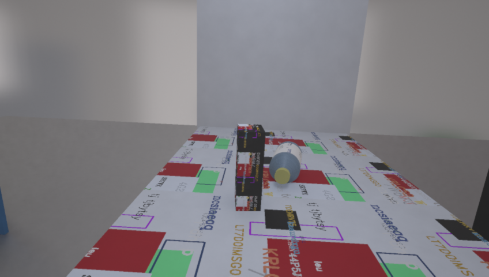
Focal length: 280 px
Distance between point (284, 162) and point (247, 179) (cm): 13.2
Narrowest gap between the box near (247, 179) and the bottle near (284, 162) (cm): 4.2
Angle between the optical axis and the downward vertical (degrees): 75
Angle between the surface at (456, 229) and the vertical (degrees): 90
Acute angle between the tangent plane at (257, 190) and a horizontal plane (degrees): 90
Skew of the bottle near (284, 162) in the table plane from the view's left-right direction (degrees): 77
